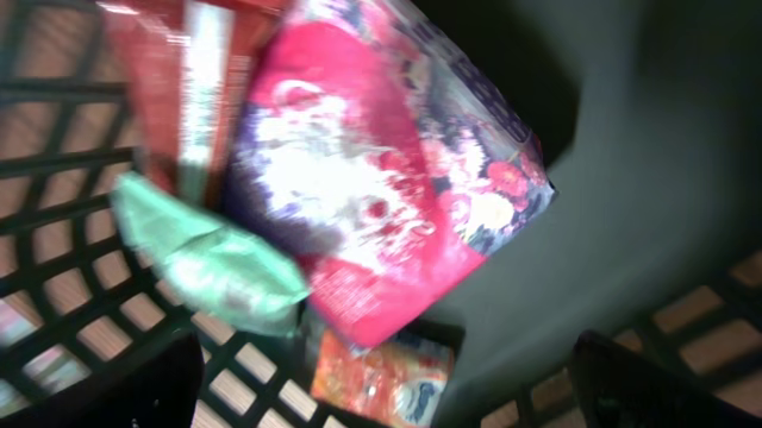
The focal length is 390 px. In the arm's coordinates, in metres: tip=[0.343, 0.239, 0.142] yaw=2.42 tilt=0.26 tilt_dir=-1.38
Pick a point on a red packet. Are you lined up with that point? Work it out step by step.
Red packet: at (188, 42)
Where the gripper would land: (413, 256)
Gap right in the image ≈ -0.076 m
Gap up in the image ≈ 0.077 m
Image right, in the arm's axes = (cos(yaw), sin(yaw)) = (cos(2.42), sin(2.42)) = (-0.751, 0.661)
Image up, in the arm's axes = (-sin(yaw), cos(yaw)) = (-0.661, -0.751)
Move = gap right · image right + gap up · image up = -0.076 · (-0.751, 0.661) + 0.077 · (-0.661, -0.751) = (0.006, -0.108) m
Target = tip + move = (0.343, 0.239) + (0.006, -0.108) = (0.349, 0.131) m
Length of the move = √(0.006² + (-0.108)²) = 0.108 m
Lined up (within 0.02 m)? 0.108 ≥ 0.02, so no
